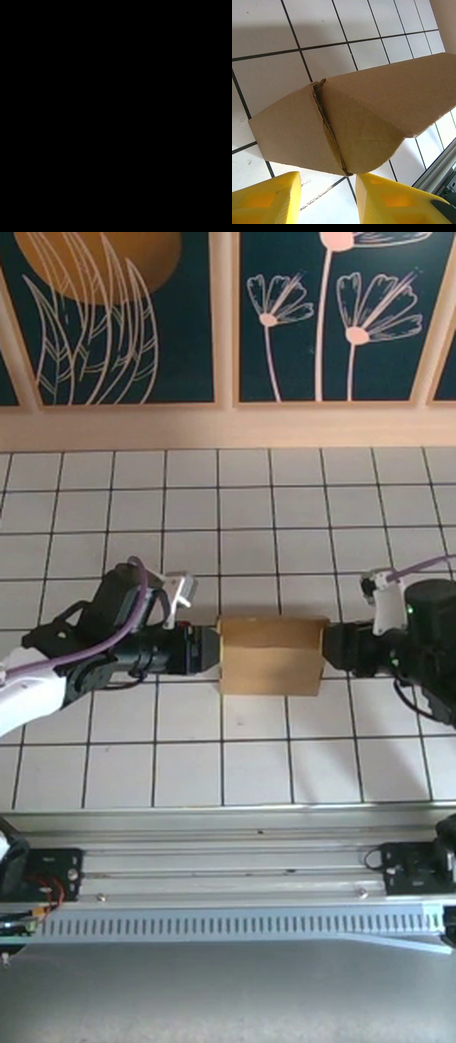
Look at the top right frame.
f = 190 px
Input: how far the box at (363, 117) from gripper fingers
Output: 39 mm.
